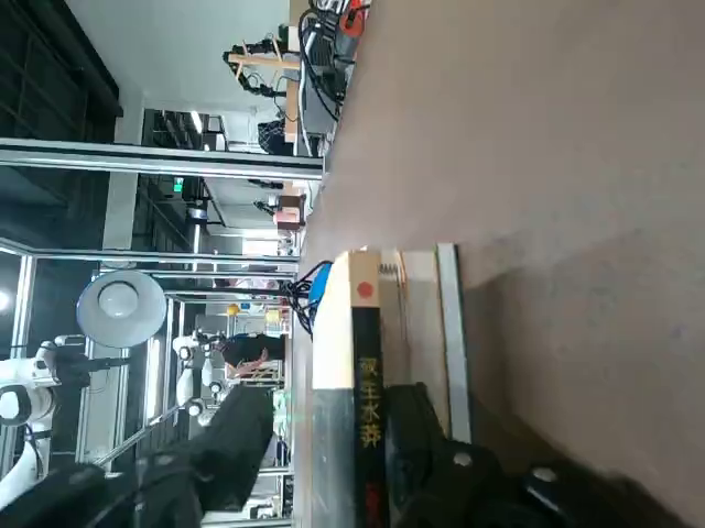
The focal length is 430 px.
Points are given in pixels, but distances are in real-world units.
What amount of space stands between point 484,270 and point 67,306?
5165mm

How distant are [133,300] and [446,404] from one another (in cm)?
55.8

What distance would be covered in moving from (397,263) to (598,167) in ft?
0.33

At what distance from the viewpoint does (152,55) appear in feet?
17.20

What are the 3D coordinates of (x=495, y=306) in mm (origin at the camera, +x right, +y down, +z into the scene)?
(56, 15, 170)

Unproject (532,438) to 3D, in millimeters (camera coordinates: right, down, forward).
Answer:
(59, 57, 142)

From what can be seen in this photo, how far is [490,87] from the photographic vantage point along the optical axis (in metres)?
0.18

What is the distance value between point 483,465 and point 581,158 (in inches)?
3.51

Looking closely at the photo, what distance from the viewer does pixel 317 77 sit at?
67.7cm

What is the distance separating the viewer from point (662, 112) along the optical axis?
97 millimetres

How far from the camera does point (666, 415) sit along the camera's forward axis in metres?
0.09

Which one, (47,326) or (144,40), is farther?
(144,40)

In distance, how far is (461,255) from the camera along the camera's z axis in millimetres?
205

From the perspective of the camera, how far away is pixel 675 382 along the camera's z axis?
0.09m

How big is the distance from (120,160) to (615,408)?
0.91 metres

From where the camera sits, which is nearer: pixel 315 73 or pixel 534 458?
pixel 534 458

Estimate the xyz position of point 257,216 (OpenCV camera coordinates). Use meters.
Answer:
(-1.370, -0.729, 5.918)

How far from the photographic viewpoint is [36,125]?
4221 millimetres

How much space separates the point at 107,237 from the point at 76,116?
1517mm

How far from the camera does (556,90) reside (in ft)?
0.44

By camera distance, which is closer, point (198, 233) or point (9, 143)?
point (9, 143)

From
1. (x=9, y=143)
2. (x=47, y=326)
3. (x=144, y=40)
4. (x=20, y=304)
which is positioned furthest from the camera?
(x=144, y=40)

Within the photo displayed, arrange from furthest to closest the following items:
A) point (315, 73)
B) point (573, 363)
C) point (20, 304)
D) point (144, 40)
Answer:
point (144, 40) → point (20, 304) → point (315, 73) → point (573, 363)
